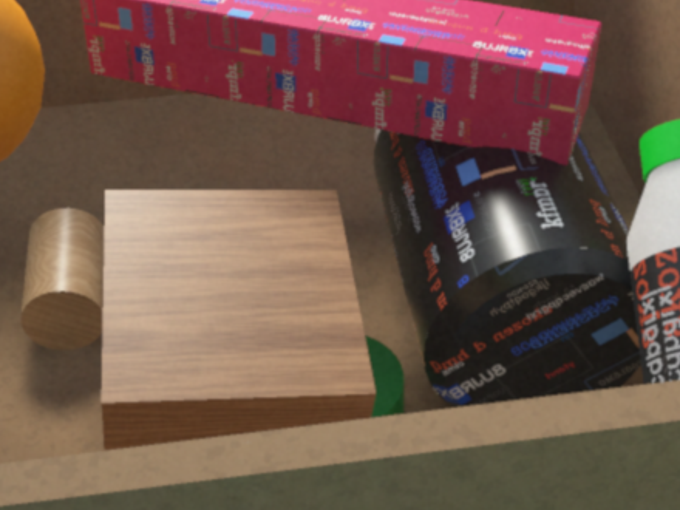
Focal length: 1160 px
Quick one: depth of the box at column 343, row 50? 41.8 centimetres
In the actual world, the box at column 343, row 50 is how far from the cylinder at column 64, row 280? 14.4 centimetres
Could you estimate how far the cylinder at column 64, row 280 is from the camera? 45.8 centimetres
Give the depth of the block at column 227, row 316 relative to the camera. 36.5 centimetres
